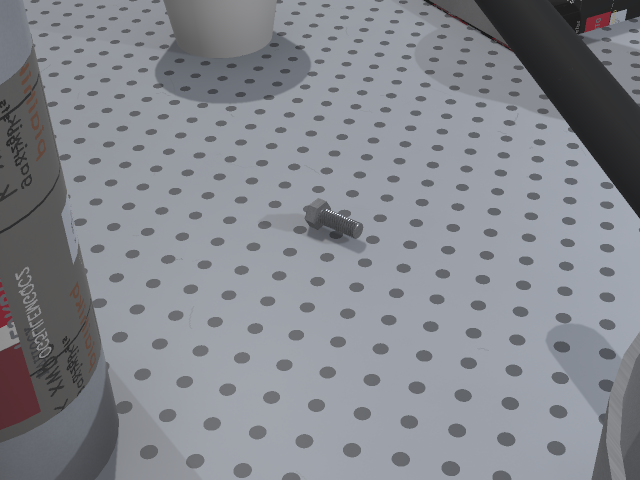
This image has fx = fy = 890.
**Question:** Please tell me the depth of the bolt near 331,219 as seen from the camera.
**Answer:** 16.3 inches

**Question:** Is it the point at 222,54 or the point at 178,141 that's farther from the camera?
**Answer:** The point at 222,54

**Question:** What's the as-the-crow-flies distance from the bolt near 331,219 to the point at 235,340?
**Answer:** 3.2 inches

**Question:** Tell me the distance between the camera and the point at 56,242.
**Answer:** 10.2 inches

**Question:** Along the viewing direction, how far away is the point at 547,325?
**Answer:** 14.5 inches

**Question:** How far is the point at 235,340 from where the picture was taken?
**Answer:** 14.3 inches

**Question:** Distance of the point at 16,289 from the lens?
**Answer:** 9.8 inches

